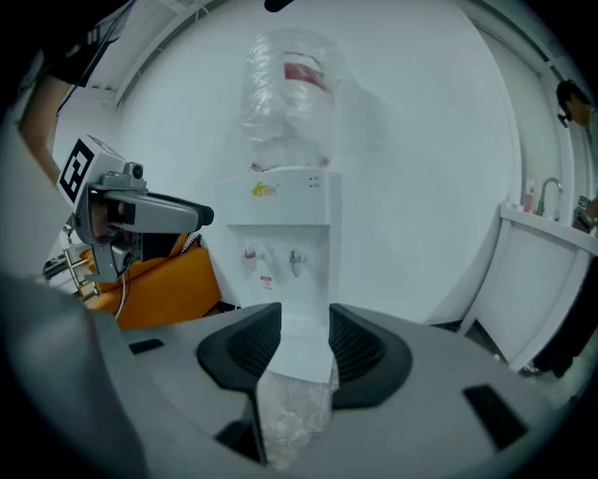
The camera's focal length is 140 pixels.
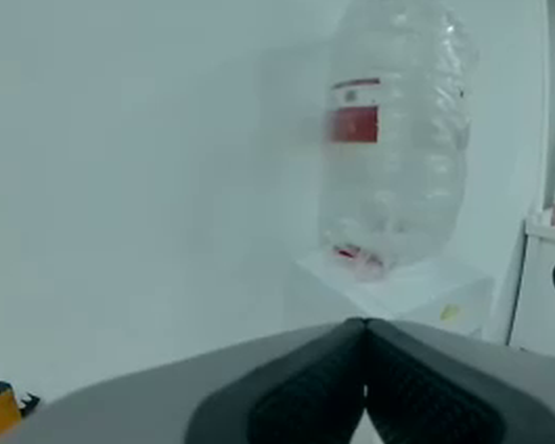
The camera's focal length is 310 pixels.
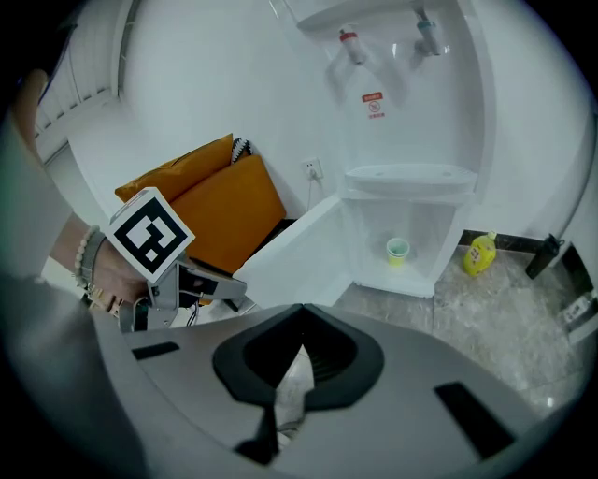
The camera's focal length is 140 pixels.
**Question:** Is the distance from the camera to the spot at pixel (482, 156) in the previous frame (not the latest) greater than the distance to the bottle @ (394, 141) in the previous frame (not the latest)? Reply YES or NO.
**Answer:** YES

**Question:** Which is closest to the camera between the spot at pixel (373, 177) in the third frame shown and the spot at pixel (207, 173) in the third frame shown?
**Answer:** The nearer one is the spot at pixel (373, 177) in the third frame shown.

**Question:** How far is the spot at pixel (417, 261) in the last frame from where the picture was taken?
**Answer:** It's roughly 42.4 cm from the lens.

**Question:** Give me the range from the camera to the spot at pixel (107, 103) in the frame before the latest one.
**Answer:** Its depth is about 46.9 cm.

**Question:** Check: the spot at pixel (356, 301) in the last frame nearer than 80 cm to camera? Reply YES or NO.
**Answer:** YES

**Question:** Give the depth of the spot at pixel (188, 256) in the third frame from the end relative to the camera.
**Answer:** 65.5 cm or so.

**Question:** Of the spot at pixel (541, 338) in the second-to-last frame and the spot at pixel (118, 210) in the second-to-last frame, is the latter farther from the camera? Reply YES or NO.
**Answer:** NO

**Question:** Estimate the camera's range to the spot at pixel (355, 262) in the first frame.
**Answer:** Approximately 57.9 cm.

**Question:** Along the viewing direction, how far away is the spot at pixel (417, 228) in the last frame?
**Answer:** Around 41.5 cm.

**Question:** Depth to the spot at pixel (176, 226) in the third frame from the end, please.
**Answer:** Its depth is about 10.9 cm.

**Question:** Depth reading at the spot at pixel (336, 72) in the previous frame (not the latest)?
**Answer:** 48.3 cm, roughly.

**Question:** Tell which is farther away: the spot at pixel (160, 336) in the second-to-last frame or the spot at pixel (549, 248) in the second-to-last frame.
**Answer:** It would be the spot at pixel (549, 248) in the second-to-last frame.

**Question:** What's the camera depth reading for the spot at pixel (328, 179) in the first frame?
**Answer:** Depth: 23.1 cm.

